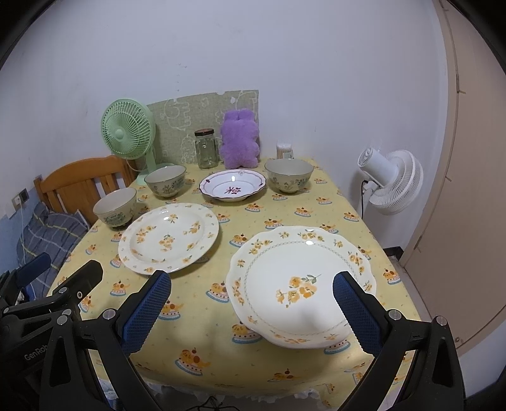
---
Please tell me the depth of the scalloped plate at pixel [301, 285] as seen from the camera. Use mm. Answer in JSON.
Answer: {"value_mm": 272}
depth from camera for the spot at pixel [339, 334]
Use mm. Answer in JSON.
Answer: {"value_mm": 179}
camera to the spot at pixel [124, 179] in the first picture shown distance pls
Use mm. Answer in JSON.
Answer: {"value_mm": 749}
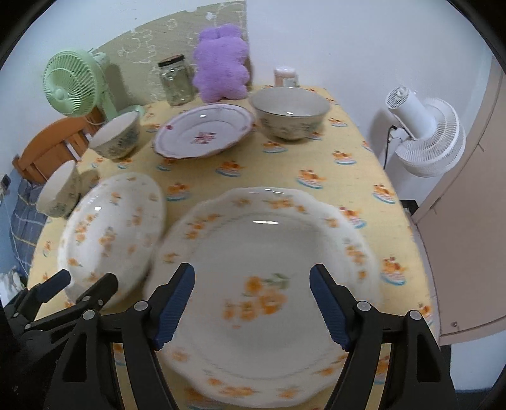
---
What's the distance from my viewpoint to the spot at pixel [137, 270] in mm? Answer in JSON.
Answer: {"value_mm": 170}
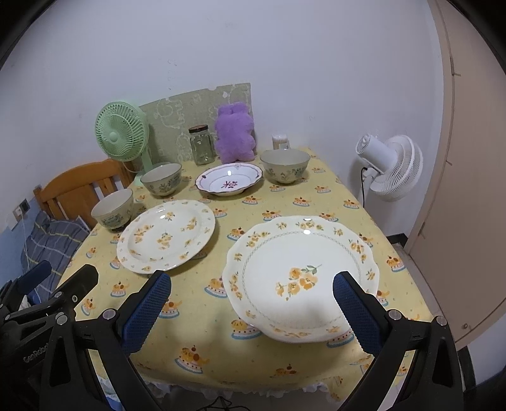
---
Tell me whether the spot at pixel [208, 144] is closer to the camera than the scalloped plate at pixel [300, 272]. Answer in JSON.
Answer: {"value": false}
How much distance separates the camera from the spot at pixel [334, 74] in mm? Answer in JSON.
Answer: {"value_mm": 564}
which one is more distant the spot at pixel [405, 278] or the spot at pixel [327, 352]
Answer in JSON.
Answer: {"value": "spot at pixel [405, 278]"}
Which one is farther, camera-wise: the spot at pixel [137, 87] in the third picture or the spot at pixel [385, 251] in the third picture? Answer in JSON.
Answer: {"value": "spot at pixel [137, 87] in the third picture"}
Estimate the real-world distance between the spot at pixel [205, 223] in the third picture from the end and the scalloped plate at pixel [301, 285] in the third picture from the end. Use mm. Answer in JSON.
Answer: {"value_mm": 208}
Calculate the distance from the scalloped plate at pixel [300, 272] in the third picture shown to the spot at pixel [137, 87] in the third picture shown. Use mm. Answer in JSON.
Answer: {"value_mm": 842}
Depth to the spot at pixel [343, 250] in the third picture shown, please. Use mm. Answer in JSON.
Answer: {"value_mm": 280}
